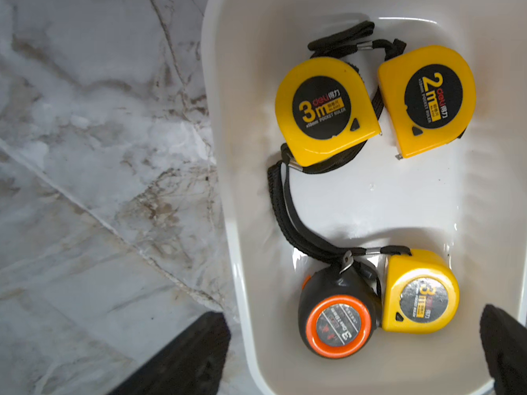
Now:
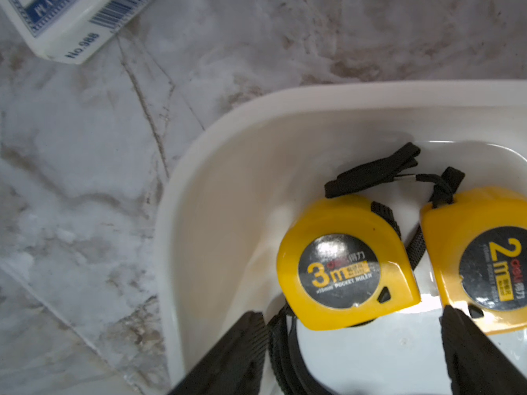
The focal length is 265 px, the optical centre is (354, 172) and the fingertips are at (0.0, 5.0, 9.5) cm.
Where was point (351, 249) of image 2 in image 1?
[329, 88]
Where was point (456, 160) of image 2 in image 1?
[399, 35]
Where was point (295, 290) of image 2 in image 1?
[291, 126]
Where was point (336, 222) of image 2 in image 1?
[318, 66]
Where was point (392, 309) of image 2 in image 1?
[361, 135]
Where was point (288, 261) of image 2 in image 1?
[285, 101]
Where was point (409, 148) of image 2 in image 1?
[366, 22]
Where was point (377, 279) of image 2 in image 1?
[349, 112]
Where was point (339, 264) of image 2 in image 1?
[322, 101]
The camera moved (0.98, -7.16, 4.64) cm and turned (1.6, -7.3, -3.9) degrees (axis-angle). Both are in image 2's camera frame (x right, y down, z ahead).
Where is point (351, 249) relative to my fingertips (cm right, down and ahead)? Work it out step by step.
Match in image 1: (329, 88)
Lens distortion: small
With the camera's turn undone = (329, 88) rotated by (-1.6, 7.3, 3.9) degrees = (368, 96)
Parallax in y = 96 - 249 = -153 px
Pixels from centre = 96 - 172 = -76 px
Depth = (focal length * move down - pixels from centre * move ahead) / parallax = (265 * (-7.16) - (-76) * 4.64) / (-153) = (-1897.4 - (-352.64)) / (-153) = -1544.76 / (-153) = 10.1 cm
Right of the camera ≈ -0.1 cm
Down from the camera ≈ 2.7 cm
From the fingertips = (right, down, depth) - fingertips = (-0.1, 2.7, 10.1) - (0.0, 5.0, 9.5) = (-0.1, -2.3, 0.6) cm
If I closed now, would that point be between the fingertips? no
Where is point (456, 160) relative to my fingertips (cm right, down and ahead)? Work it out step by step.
Match in image 1: (399, 35)
Lens distortion: small, but non-square pixels can throw off triangulation
Depth by eye ≈ 12.7 cm
Right of the camera = (x - centre x) * depth / focal length = (456 - 354) * 12.7 / 265 = 4.9 cm
Down from the camera = (y - centre y) * depth / focal length = (160 - 172) * 12.7 / 265 = -0.6 cm
From the fingertips = (right, down, depth) - fingertips = (4.9, -0.6, 12.7) - (0.0, 5.0, 9.5) = (4.9, -5.6, 3.2) cm
If I closed now, would that point be between the fingertips? no
